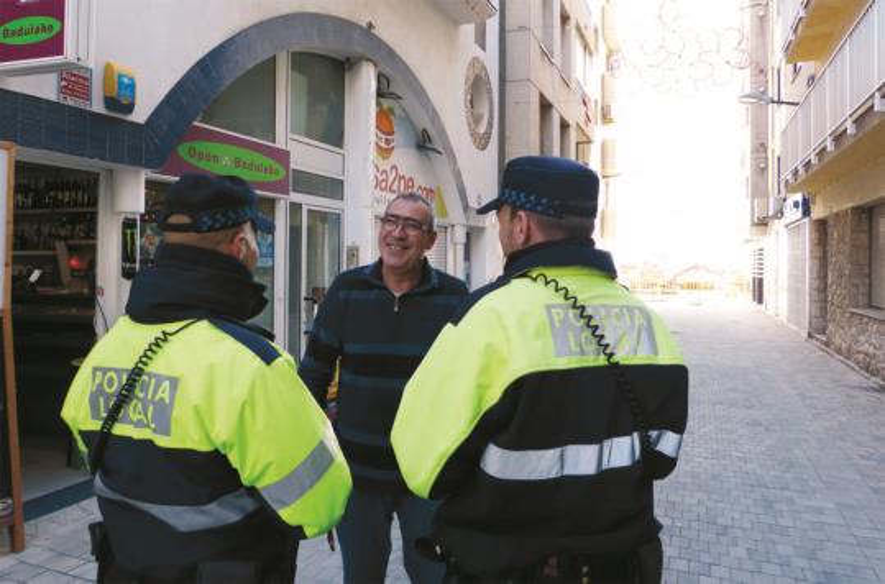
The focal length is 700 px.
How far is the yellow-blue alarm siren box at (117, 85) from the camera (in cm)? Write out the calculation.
Edge pixels: (115, 64), (114, 113)
True size ≈ 35.3 cm
Size in pixels = √((115 − 114)² + (113 − 64)²) = 49 px
Distance from the camera = focal length × true size ÷ size in pixels = 700 × 35.3 ÷ 49 = 504.3 cm
